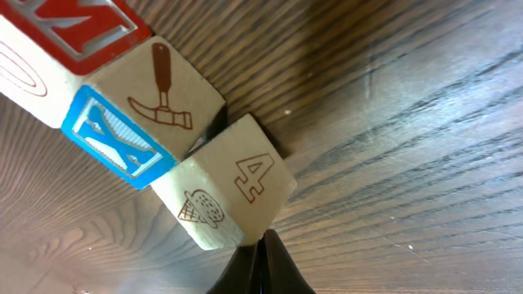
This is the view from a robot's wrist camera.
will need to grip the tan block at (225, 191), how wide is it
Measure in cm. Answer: 4.0 cm.
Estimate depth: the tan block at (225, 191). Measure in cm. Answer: 8.0 cm.
